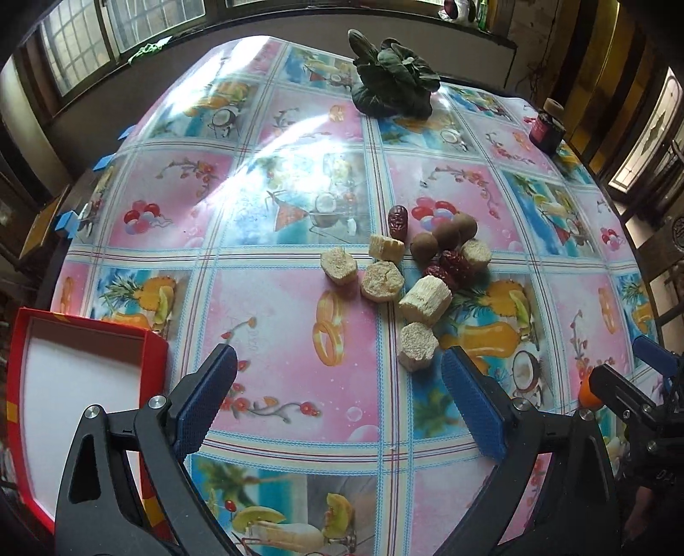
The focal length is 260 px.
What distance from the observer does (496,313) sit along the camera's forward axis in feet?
0.597

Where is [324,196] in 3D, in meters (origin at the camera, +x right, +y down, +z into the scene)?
(-0.013, -0.075, 0.233)

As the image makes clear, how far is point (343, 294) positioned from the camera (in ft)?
0.622

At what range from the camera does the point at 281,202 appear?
231 mm

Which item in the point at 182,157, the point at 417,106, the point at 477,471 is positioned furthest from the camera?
the point at 417,106

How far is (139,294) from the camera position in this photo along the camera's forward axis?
190 mm

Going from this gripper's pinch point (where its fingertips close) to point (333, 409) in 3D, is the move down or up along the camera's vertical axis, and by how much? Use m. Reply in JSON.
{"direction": "down", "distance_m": 0.047}

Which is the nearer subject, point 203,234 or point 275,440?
point 275,440

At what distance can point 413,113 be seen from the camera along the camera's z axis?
313 mm

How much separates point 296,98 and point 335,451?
0.407m

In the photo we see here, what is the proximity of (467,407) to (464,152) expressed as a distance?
0.301 metres

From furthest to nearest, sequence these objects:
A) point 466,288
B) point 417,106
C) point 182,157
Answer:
point 417,106
point 182,157
point 466,288

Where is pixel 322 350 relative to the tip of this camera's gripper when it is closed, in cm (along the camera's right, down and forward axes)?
(-1.1, 1.3, 4.1)

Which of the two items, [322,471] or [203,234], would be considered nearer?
[322,471]

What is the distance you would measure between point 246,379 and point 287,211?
0.145 m

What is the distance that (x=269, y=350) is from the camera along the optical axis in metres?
0.171

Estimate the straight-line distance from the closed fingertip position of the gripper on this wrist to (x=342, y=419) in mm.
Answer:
57

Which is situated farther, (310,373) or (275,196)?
(275,196)

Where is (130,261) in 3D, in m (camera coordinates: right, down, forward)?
(-0.209, -0.018, 0.203)

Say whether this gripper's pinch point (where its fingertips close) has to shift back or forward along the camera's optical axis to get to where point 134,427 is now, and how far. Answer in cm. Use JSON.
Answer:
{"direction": "back", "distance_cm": 7.8}

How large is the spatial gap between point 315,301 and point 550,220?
280mm

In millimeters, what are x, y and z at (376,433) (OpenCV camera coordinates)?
(24, 97, 145)

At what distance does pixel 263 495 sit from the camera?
123 millimetres

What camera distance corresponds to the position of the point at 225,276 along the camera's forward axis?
197 millimetres

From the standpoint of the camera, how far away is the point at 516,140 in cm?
30.9

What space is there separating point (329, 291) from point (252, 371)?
7.9cm

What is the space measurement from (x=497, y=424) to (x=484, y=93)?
24.14 inches
